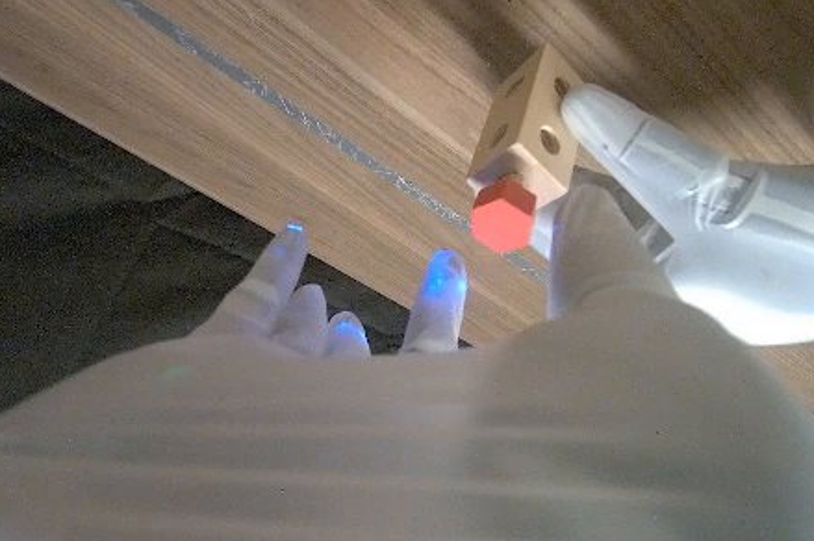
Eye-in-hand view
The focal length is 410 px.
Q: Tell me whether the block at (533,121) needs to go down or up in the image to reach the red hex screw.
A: Down
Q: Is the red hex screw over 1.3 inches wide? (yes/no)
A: No
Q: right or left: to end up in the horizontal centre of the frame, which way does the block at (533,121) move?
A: Left
